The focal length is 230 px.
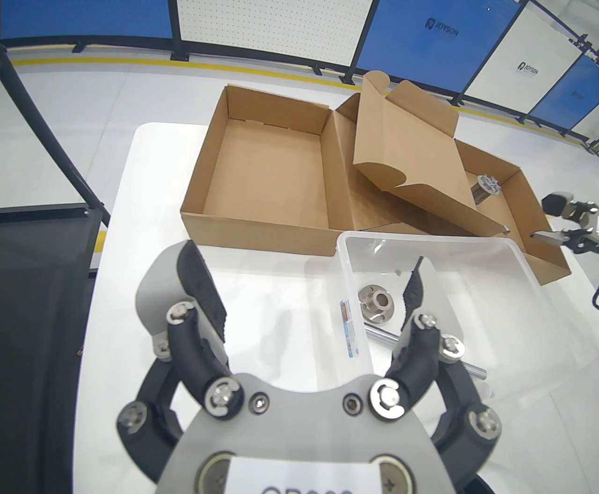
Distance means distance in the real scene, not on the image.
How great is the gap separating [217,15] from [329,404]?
223.5cm

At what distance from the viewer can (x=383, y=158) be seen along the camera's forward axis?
14.25 inches

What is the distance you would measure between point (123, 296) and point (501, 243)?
0.542 m

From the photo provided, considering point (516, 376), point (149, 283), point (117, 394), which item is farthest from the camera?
point (516, 376)

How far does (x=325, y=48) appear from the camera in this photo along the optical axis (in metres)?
1.702

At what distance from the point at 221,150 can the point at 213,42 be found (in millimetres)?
1854

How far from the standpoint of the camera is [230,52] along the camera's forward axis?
1.656m

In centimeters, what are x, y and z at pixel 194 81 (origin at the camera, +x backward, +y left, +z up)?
(-151.8, 72.3, 118.0)

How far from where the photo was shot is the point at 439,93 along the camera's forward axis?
2.123 m

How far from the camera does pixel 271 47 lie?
1.662 metres

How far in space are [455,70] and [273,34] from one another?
167.3cm

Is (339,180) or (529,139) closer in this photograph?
(339,180)

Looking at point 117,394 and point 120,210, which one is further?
point 120,210

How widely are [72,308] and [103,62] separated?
6.677 feet

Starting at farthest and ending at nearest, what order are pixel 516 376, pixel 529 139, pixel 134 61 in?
1. pixel 529 139
2. pixel 134 61
3. pixel 516 376

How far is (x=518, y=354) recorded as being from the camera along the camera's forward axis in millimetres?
300

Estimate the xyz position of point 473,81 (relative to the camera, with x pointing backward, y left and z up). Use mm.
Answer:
(-2038, -1748, 1651)

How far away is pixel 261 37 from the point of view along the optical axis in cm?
158.9

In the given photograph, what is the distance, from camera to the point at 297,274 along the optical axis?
1.094ft

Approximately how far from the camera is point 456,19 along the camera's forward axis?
1.549 meters

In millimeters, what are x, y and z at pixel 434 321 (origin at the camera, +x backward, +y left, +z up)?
(-82, -51, -27)

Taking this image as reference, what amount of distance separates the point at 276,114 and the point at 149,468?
1.713ft
